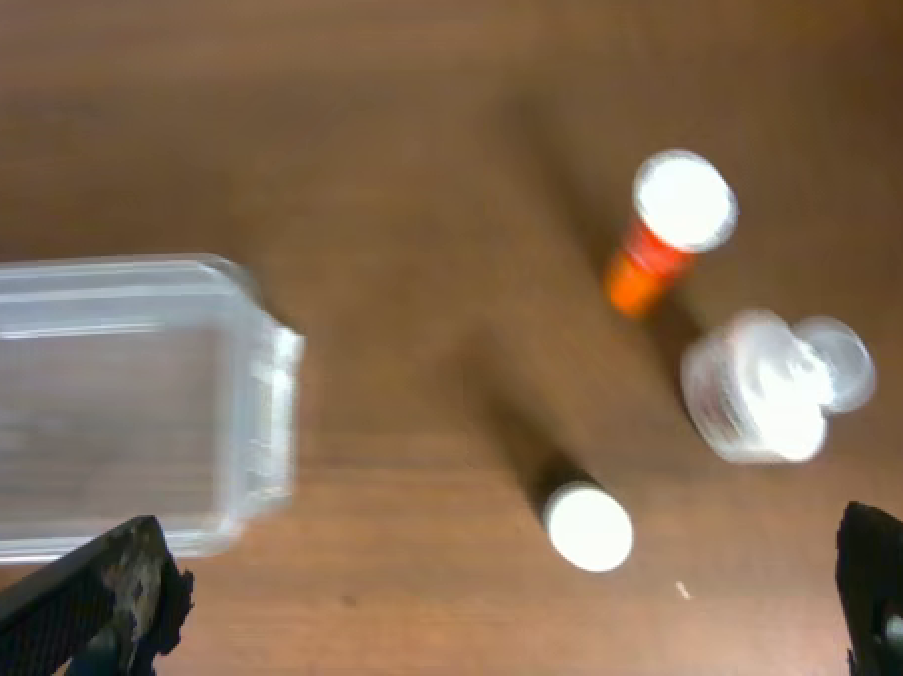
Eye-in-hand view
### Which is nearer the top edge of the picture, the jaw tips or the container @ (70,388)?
the container @ (70,388)

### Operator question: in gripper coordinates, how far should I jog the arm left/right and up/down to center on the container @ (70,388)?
left by 24.6 cm, down by 12.8 cm

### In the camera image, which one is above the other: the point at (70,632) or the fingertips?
the fingertips

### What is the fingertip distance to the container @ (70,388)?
~37.8 cm

